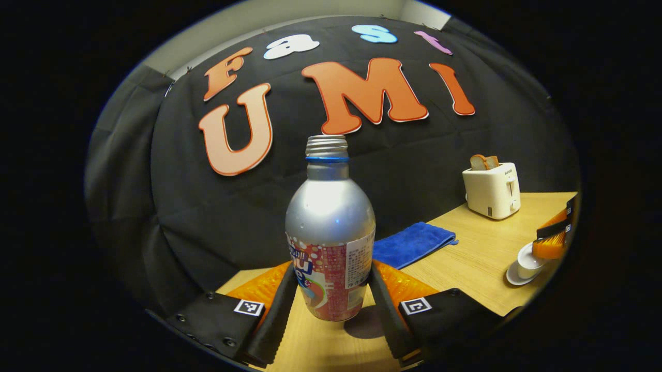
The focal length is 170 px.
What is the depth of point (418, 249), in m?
0.324
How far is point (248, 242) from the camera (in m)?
0.442
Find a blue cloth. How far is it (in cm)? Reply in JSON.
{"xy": [407, 246], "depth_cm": 36.0}
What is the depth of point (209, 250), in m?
0.433
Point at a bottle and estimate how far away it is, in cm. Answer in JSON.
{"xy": [329, 216], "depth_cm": 8.7}
